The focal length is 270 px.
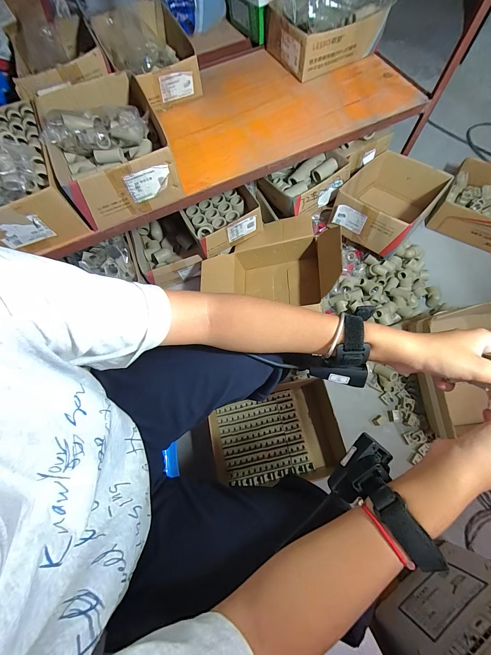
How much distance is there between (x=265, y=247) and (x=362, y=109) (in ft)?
1.418

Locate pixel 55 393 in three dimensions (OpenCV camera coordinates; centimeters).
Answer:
(-16.0, 5.6, 23.1)

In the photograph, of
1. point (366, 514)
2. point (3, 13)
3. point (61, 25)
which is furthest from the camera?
point (61, 25)

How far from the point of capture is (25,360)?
0.678 feet

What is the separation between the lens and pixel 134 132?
1.800 ft

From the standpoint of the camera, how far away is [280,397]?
76.2 cm

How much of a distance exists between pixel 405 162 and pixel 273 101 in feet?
1.522

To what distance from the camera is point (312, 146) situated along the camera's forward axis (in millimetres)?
689

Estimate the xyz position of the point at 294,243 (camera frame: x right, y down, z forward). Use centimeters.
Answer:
(14.1, -24.3, 78.9)

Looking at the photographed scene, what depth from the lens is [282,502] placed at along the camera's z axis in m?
0.356

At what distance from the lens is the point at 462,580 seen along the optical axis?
52.9 centimetres

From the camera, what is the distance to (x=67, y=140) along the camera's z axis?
579mm

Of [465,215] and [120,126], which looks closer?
[120,126]

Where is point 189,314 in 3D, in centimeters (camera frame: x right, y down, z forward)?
(-6.3, -1.4, 30.7)

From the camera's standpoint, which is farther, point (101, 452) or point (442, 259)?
point (442, 259)

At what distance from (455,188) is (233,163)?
2.557 feet

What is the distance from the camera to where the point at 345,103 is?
2.433ft

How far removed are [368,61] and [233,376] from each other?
3.378ft

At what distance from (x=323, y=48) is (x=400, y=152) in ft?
1.206

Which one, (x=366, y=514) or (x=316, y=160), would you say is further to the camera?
(x=316, y=160)

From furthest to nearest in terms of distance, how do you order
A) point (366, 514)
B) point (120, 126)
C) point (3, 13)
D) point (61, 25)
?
point (61, 25), point (3, 13), point (120, 126), point (366, 514)

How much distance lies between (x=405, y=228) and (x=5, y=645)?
90.7 cm

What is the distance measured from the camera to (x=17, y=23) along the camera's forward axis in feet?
2.334
